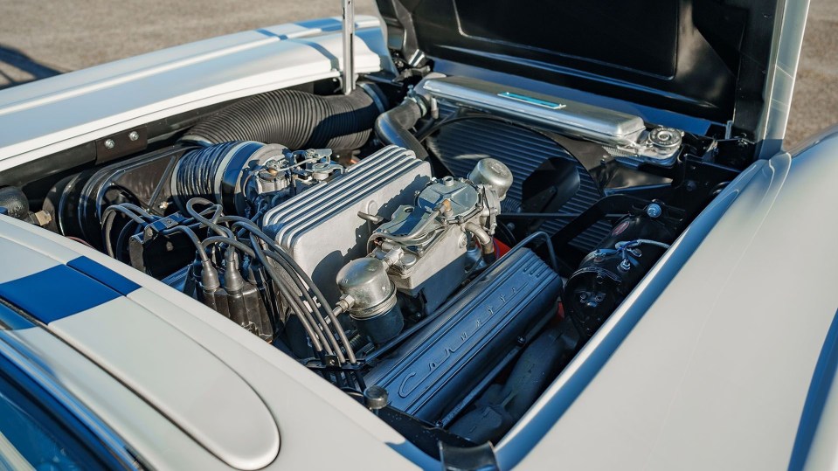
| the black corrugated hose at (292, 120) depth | 2.10 m. |
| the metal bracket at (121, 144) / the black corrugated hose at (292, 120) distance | 0.35 m. |
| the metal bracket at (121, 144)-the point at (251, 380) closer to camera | The point at (251, 380). |
